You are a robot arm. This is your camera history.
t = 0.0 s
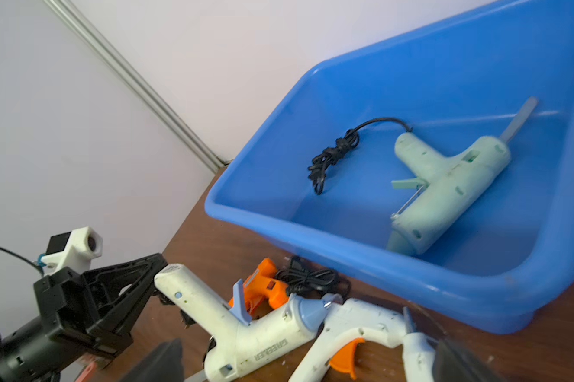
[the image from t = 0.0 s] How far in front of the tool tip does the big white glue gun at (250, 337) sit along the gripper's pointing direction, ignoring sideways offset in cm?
15.4 centimetres forward.
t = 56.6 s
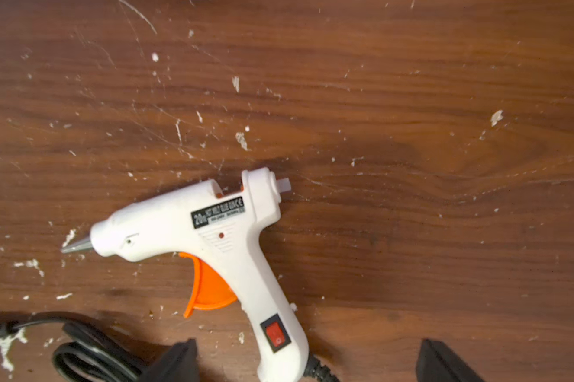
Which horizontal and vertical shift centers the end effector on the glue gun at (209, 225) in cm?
Move 5.3 centimetres to the left and 0.2 centimetres up to align with the glue gun at (209, 225).
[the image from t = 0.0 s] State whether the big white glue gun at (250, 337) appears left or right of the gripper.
Pretty sure it's left.
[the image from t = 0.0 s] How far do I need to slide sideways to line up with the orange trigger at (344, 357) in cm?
4.2 centimetres to the right, roughly.
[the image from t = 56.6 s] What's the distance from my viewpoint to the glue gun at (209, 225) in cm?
16.1 centimetres.
